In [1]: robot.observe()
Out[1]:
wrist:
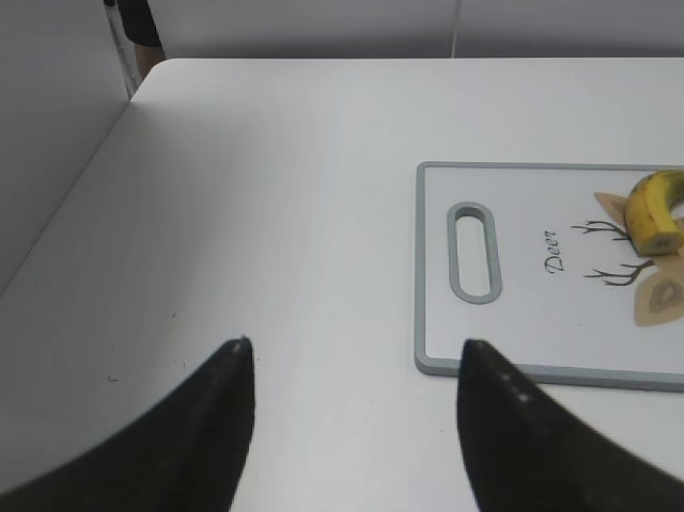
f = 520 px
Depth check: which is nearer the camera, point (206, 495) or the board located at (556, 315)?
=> point (206, 495)
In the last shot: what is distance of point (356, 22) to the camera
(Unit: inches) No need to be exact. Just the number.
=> 27
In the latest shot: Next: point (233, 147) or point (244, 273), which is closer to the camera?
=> point (244, 273)
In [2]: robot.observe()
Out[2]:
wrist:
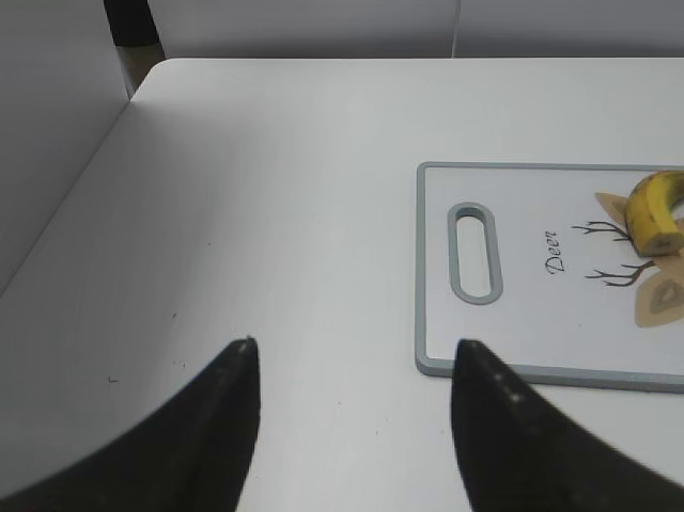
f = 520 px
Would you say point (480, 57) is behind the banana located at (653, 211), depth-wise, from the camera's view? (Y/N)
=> Y
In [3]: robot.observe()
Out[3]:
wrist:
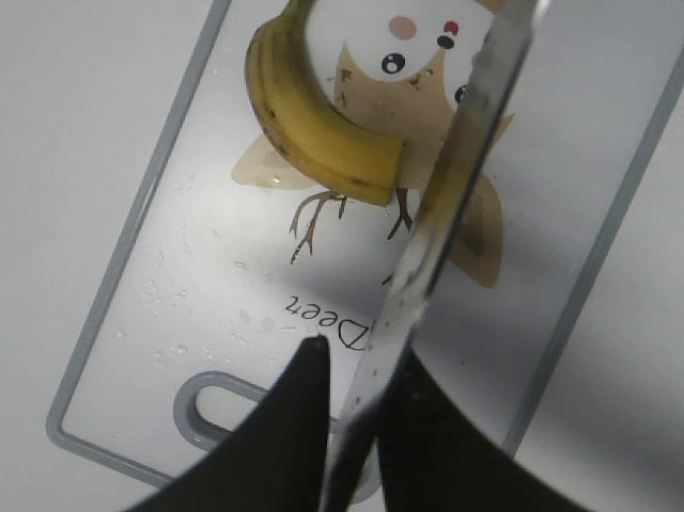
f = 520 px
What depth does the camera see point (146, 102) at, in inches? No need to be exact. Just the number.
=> 10
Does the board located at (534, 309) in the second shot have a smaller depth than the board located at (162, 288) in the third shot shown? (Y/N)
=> N
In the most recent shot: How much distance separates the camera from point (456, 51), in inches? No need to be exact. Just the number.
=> 10
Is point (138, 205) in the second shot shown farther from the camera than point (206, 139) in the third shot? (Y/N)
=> Y
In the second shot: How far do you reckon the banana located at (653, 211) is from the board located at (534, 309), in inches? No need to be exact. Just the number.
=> 5
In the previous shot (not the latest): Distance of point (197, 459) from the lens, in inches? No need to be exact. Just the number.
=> 3
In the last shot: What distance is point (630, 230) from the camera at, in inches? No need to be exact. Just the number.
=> 10
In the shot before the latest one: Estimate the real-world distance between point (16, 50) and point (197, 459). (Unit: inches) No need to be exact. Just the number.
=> 20
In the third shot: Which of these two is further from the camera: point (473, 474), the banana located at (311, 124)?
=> banana located at (311, 124)
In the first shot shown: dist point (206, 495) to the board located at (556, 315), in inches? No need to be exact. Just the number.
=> 14
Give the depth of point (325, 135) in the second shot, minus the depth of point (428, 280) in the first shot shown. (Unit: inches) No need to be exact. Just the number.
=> 6
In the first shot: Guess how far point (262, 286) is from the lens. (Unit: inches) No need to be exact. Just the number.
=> 17
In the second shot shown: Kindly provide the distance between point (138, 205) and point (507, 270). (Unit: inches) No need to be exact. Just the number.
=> 14
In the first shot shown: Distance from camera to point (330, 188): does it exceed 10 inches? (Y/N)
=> Y
